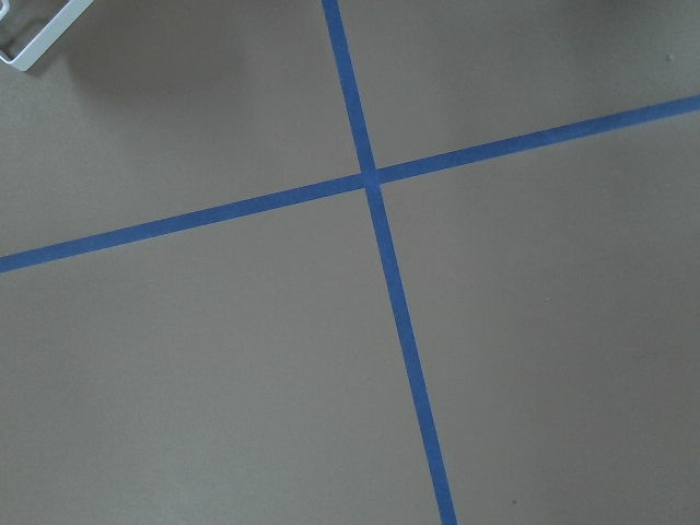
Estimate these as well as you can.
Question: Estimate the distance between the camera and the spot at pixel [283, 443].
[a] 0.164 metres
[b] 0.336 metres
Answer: [b]

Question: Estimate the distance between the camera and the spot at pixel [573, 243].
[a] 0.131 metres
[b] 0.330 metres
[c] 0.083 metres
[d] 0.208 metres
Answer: [b]

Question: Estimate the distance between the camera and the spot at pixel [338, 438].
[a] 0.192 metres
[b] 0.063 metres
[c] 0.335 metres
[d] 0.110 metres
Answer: [c]

